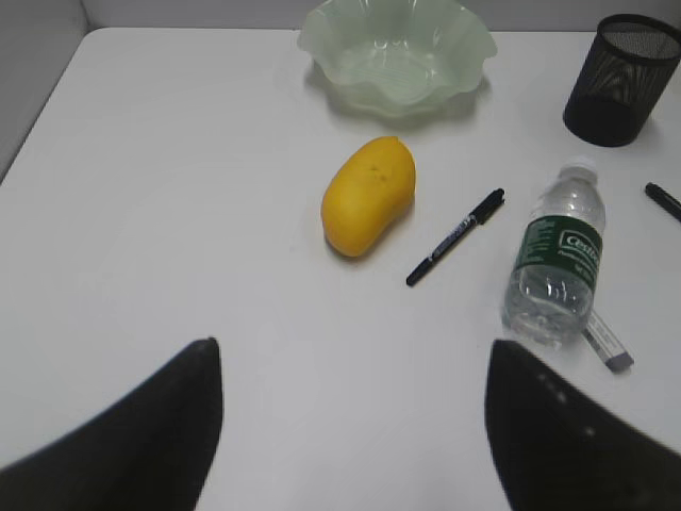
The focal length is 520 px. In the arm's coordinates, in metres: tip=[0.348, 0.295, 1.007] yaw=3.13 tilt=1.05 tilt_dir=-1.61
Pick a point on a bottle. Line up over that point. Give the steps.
Bottle: at (551, 282)
Where the gripper would land: below the picture
Error right in the picture ≈ 0.155 m
Error up in the picture ≈ 0.165 m
Picture right, in the arm's axes = (cos(yaw), sin(yaw)) = (cos(3.13), sin(3.13)) = (-1.000, 0.012)
Picture up, in the arm's axes = (-sin(yaw), cos(yaw)) = (-0.012, -1.000)
Move = error right × picture right + error up × picture up = 0.155 × (-1.000, 0.012) + 0.165 × (-0.012, -1.000) = (-0.157, -0.163) m
Target = tip + move = (0.348, 0.295) + (-0.157, -0.163) = (0.191, 0.132) m
Distance to move = √((-0.157)² + (-0.163)²) = 0.226 m
Lined up to begin with (within 0.02 m)? 0.226 ≥ 0.02, so no
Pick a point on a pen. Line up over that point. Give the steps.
Pen: at (491, 204)
Where the gripper would land: below the picture
Error right in the picture ≈ 0.144 m
Error up in the picture ≈ 0.280 m
Picture right, in the arm's axes = (cos(yaw), sin(yaw)) = (cos(3.13), sin(3.13)) = (-1.000, 0.012)
Picture up, in the arm's axes = (-sin(yaw), cos(yaw)) = (-0.012, -1.000)
Move = error right × picture right + error up × picture up = 0.144 × (-1.000, 0.012) + 0.280 × (-0.012, -1.000) = (-0.147, -0.278) m
Target = tip + move = (0.348, 0.295) + (-0.147, -0.278) = (0.201, 0.017) m
Distance to move = √((-0.147)² + (-0.278)²) = 0.314 m
Lined up to begin with (within 0.02 m)? 0.314 ≥ 0.02, so no
